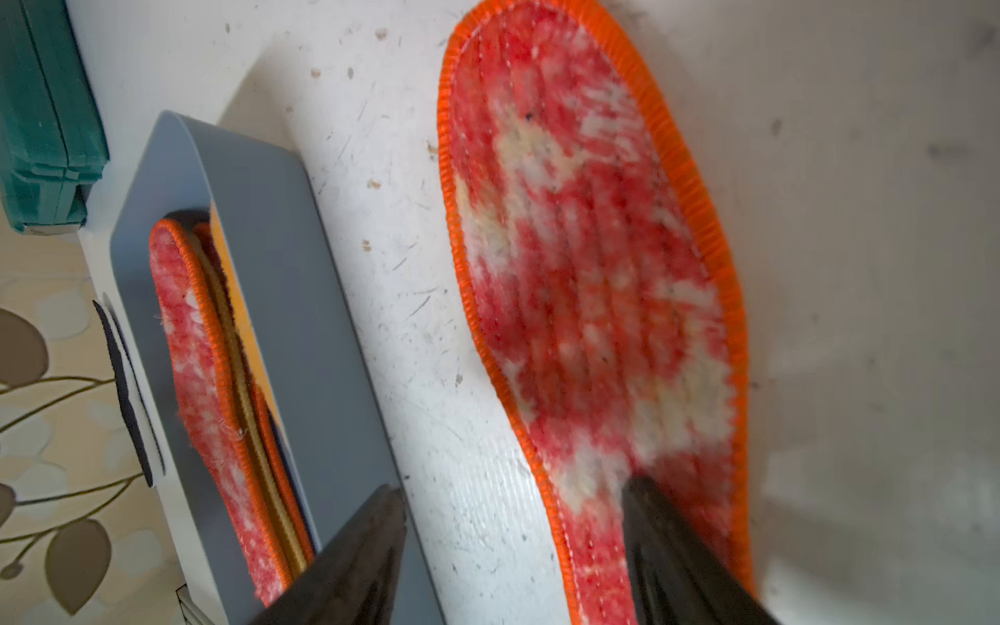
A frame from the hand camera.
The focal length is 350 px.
Query: The orange edging seen at (724, 274): how far in front of the fingers, along the direction the hand points? Answer in mm. A rough figure will do.
Result: 10 millimetres
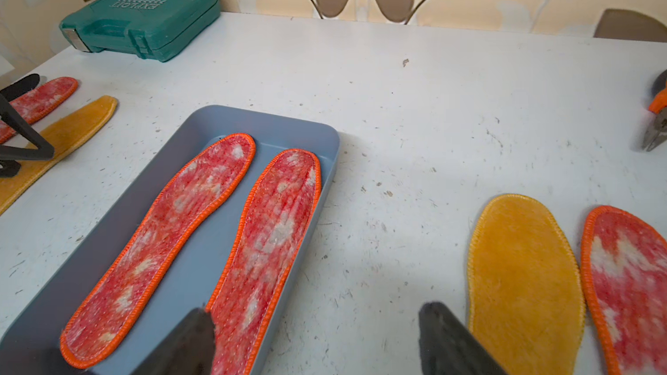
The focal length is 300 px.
Query: The yellow insole seen at (526, 300): how far in front of the fingers, along the direction the hand points? Answer in mm. A rough figure will do.
Result: 92 millimetres
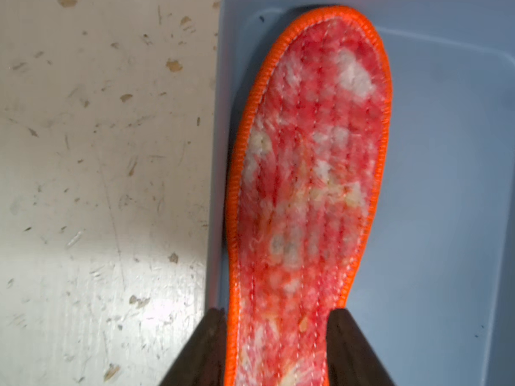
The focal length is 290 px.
Query: The blue-grey storage box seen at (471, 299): how far in front of the fingers, along the direction the hand points? Answer in mm. A rough figure will do.
Result: 54 millimetres
